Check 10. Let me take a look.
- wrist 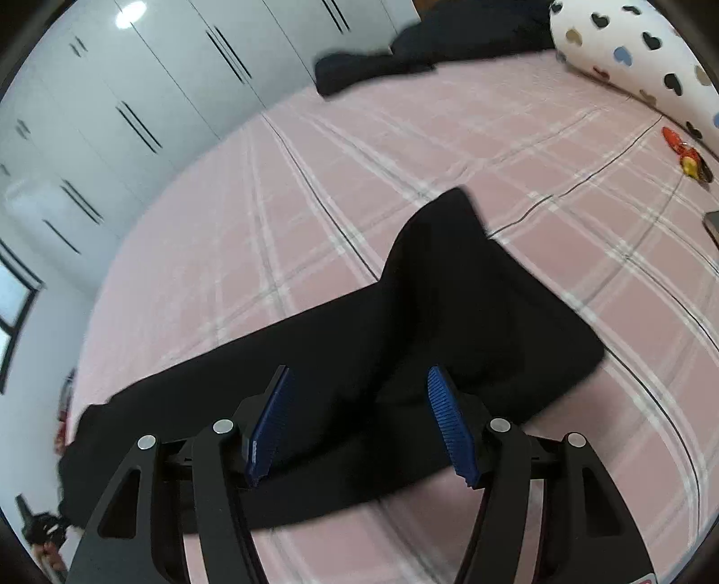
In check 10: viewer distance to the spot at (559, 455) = 61 mm
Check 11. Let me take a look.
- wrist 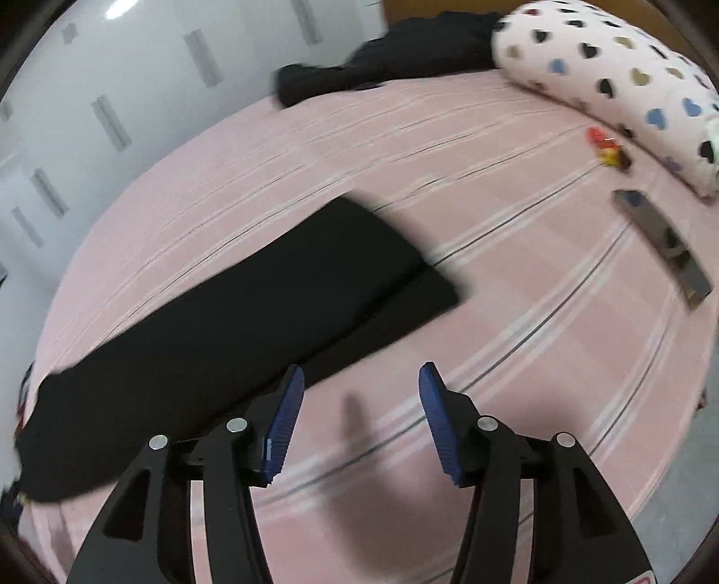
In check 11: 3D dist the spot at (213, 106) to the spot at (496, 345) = 2137 mm
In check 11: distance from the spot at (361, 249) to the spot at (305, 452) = 161 mm
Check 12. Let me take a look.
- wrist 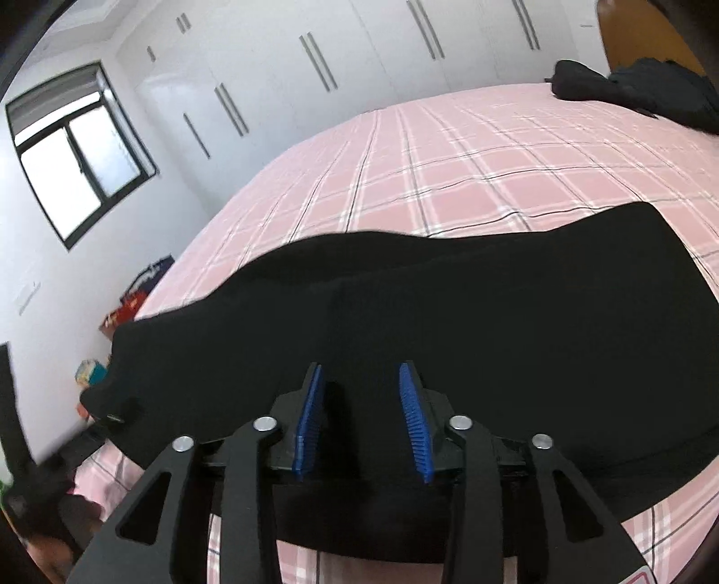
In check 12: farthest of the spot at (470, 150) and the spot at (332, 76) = the spot at (332, 76)
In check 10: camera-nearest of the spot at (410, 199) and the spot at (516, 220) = the spot at (516, 220)
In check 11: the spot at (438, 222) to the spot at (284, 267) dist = 143 mm
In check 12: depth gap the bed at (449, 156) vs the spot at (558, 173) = 131 mm
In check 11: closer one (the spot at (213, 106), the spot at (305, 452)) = the spot at (305, 452)
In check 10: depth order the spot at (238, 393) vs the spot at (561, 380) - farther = the spot at (238, 393)
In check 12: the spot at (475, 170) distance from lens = 329 mm
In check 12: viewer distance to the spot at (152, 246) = 1732 mm
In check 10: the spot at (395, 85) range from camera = 465 mm
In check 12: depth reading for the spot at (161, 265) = 1345 mm
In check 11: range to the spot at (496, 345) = 165 mm
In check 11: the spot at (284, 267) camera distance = 241 mm
